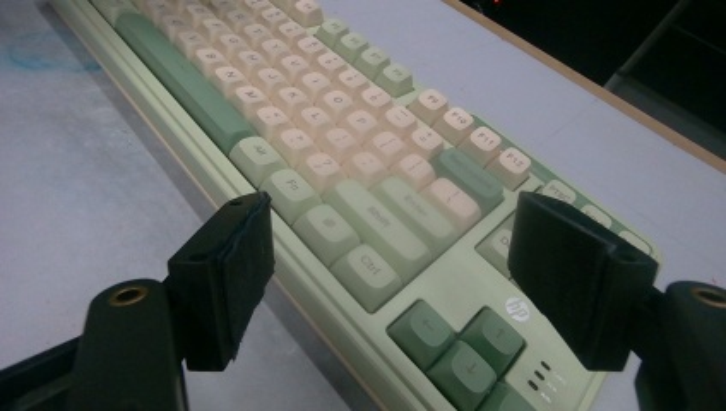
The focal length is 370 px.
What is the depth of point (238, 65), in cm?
20.3
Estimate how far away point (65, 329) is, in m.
0.12
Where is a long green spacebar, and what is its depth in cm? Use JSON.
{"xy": [220, 120], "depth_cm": 16.9}
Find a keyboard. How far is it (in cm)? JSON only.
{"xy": [291, 113], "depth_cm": 18.8}
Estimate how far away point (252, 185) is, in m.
0.16
